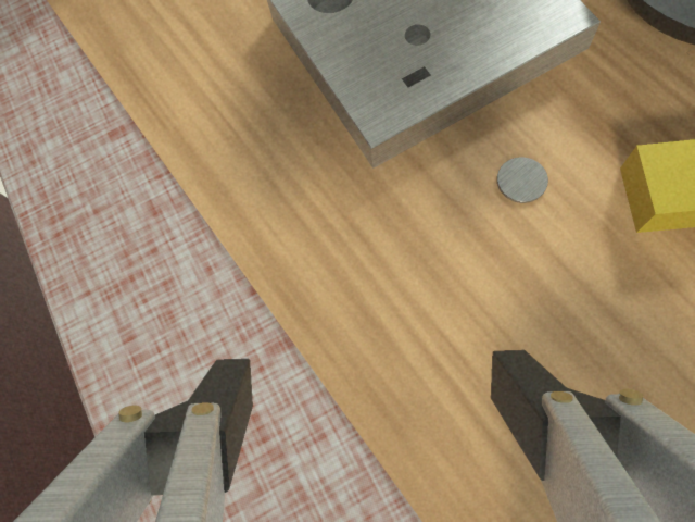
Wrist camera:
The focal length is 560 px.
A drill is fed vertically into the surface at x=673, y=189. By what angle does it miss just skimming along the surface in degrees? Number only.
90
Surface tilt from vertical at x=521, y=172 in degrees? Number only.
90
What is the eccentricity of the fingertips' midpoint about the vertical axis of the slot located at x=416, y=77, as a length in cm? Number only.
14
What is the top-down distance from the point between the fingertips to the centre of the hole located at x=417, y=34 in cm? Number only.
16
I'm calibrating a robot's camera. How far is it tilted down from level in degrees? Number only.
70
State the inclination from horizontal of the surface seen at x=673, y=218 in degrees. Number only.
90
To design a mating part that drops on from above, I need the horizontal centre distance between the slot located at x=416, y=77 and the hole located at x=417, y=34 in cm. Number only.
2
